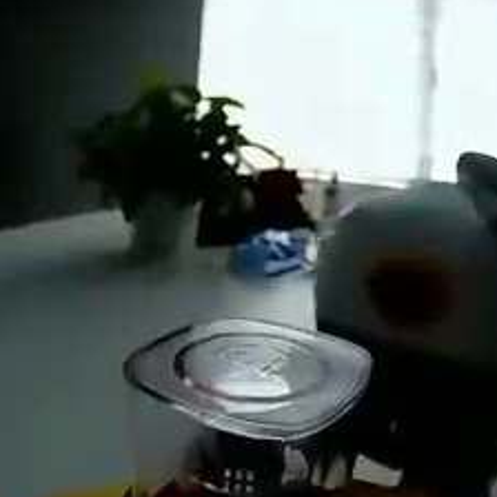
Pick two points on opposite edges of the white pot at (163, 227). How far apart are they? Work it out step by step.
Physical size ≈ 12.6 cm
Edges: (132, 228), (196, 228)
Size in pixels = 196 - 132 = 64 px
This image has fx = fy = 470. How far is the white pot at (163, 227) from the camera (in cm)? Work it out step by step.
Distance from the camera = focal length * physical size / size in pixels = 470 * 12.6 / 64 = 92.5 cm
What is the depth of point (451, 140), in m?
1.89
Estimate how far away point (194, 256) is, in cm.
93.5
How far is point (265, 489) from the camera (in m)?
0.08
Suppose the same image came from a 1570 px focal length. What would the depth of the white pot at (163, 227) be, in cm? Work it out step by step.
Distance from the camera = focal length * physical size / size in pixels = 1570 * 12.6 / 64 = 309.1 cm
